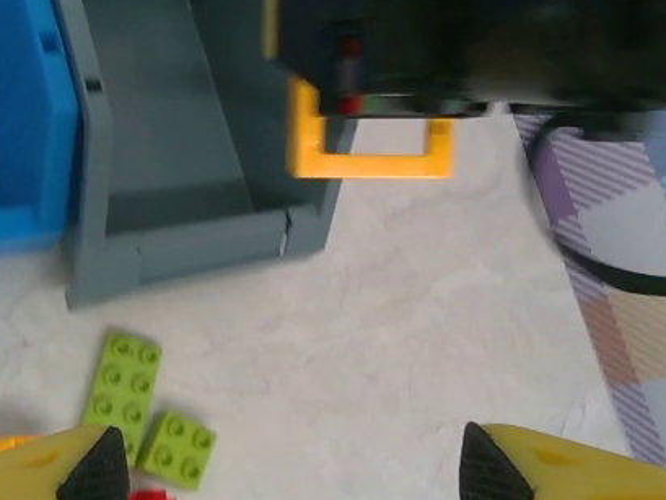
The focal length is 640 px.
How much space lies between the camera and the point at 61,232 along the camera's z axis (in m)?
0.292

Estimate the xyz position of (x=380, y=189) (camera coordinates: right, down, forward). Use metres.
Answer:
(0.036, -0.047, 0.504)

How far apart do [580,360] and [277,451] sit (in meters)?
0.321

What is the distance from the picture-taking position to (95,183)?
0.265 metres

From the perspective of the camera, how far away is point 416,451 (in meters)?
0.445

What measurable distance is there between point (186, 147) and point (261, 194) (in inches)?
2.25

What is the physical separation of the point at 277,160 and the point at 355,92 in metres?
0.238

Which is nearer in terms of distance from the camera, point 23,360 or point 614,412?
point 23,360

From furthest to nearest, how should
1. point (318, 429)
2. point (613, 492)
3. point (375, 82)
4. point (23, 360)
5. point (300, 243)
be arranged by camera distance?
point (318, 429), point (300, 243), point (23, 360), point (375, 82), point (613, 492)

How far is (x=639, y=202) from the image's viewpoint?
63.3 cm

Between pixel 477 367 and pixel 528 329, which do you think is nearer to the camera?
pixel 477 367

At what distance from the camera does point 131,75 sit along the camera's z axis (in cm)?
39.6

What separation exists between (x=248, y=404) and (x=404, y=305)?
151 mm

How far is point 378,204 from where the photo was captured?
497 mm

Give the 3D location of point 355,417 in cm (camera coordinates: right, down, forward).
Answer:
(1.4, 10.9, 42.5)

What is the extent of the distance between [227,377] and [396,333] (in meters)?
0.140

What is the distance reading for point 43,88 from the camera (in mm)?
252

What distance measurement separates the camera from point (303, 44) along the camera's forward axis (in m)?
0.187

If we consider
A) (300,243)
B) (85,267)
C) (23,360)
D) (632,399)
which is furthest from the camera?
(632,399)

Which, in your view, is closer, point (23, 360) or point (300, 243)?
point (23, 360)

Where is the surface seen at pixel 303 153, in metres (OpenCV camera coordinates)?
(-0.011, -0.037, 0.244)

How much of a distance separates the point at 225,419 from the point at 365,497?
10.8 cm

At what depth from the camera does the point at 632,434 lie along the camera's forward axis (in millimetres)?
659
